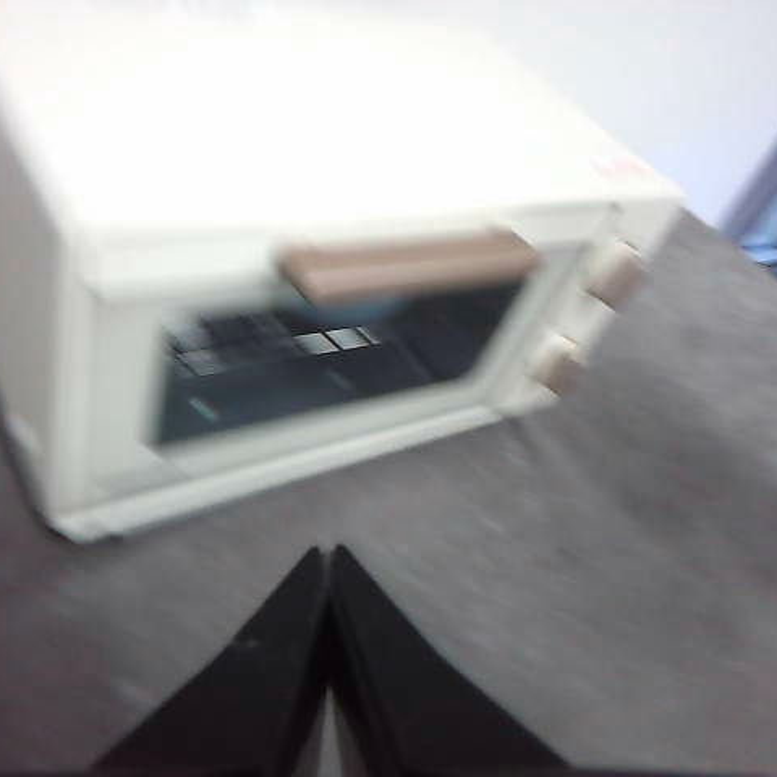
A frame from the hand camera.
the cream-white toaster oven lateral offset from the fingertips - left 1.1 inches
fingertip plane to the beige bar handle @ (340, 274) - 7.3 inches
depth at the cream-white toaster oven - 11.4 inches
the beige bar handle vertical misalignment, end effector frame - up 0.4 inches
